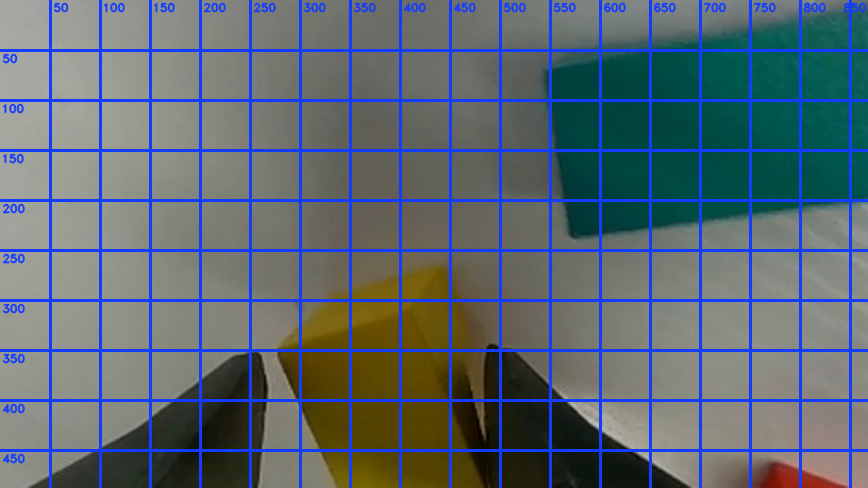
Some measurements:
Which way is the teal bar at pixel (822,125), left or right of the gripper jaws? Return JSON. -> {"result": "right"}
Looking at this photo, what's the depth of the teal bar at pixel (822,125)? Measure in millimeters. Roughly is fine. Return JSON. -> {"result_mm": 111}
